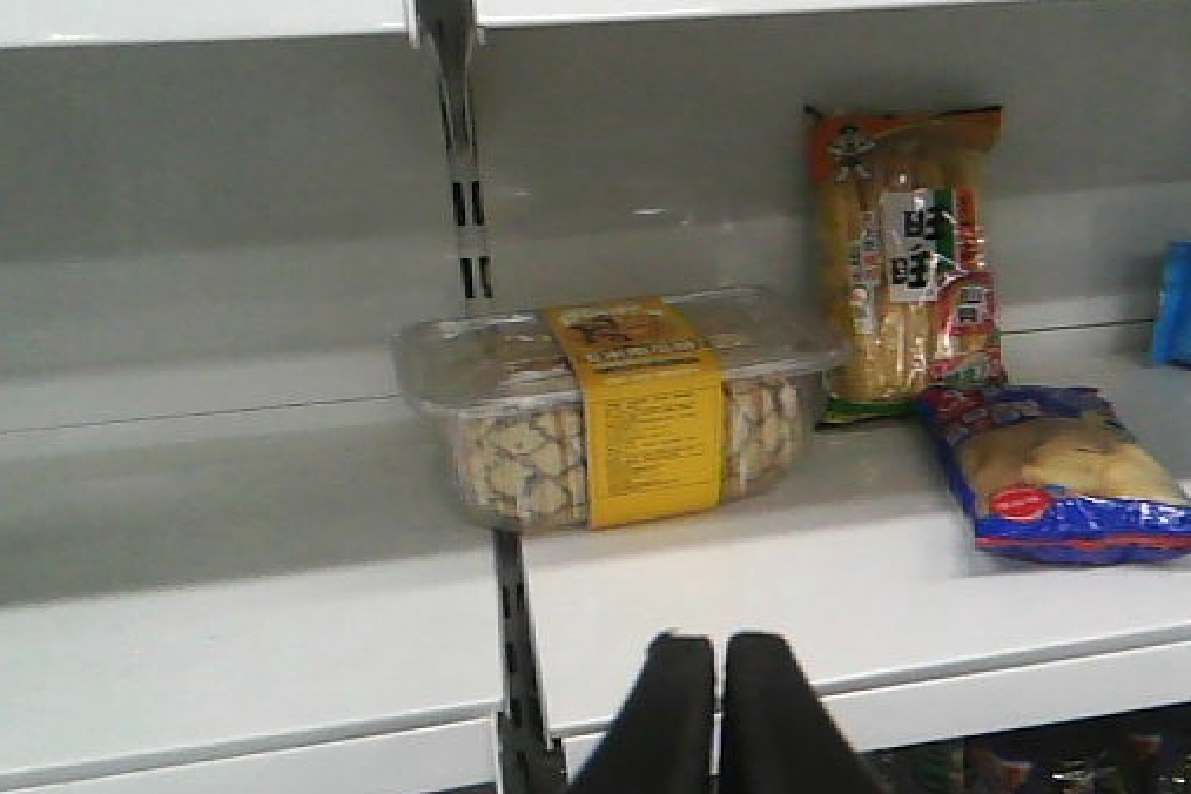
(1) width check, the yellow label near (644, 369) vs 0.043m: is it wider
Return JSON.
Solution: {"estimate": true}
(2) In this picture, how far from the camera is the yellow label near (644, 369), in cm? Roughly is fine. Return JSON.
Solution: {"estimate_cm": 60}
